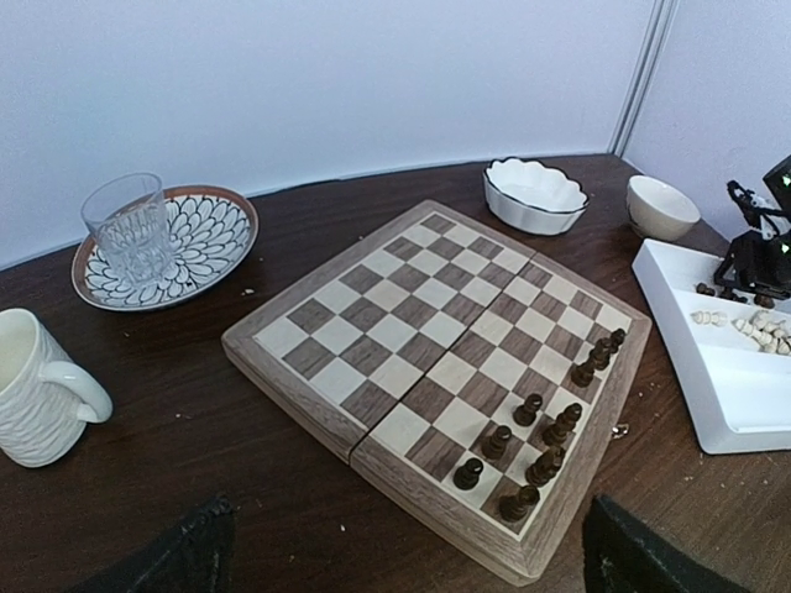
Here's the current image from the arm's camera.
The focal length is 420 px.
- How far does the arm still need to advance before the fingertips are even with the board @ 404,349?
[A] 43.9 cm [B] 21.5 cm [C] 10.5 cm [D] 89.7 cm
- [B]
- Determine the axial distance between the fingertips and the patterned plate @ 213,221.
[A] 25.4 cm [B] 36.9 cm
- [B]
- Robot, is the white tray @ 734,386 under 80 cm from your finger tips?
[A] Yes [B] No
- [A]
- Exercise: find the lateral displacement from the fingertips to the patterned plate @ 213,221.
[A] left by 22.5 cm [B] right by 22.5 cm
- [A]
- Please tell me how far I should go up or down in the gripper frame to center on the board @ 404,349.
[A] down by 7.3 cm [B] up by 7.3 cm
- [A]
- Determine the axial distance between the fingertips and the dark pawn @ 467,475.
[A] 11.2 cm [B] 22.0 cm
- [A]
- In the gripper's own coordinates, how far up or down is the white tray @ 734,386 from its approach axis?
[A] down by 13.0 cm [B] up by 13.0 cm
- [A]
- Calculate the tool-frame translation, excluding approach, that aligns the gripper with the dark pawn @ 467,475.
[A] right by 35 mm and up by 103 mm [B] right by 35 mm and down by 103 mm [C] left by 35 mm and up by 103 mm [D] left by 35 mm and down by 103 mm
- [B]
